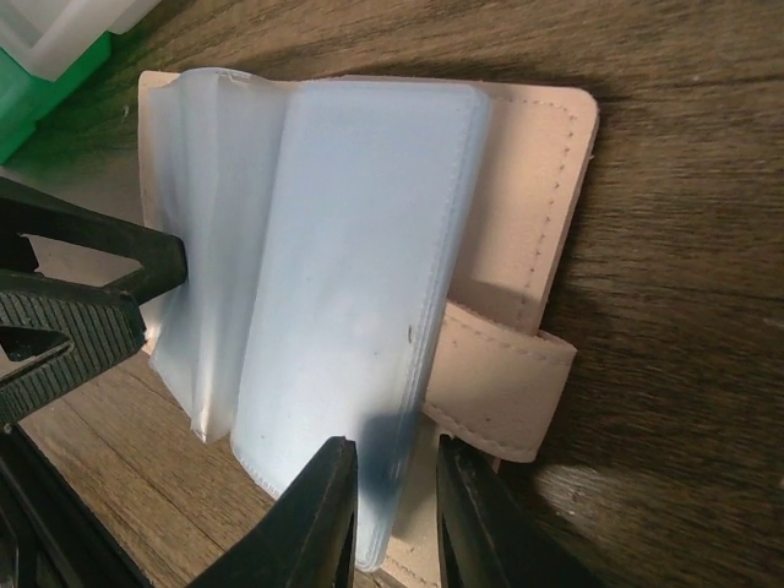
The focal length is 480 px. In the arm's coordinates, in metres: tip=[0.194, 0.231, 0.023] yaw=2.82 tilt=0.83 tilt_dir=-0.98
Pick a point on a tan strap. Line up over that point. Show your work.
Tan strap: pixel (502, 380)
Spot straight below the gripper: (397, 466)
Offset right in the picture ≈ 0.023 m
Offset up in the picture ≈ 0.019 m
Picture right, in the arm's axes = (cos(yaw), sin(yaw)) = (cos(2.82), sin(2.82)) = (-0.949, 0.316)
Picture up, in the arm's axes = (-sin(yaw), cos(yaw)) = (-0.316, -0.949)
Move = offset right × picture right + offset up × picture up = 0.023 × (-0.949, 0.316) + 0.019 × (-0.316, -0.949) = (-0.028, -0.011) m
Goal = tip + move = (0.194, 0.231) + (-0.028, -0.011) = (0.166, 0.220) m
Distance to move = √((-0.028)² + (-0.011)²) = 0.030 m
Lined up before the move (within 0.02 m)? 0.030 ≥ 0.02, so no
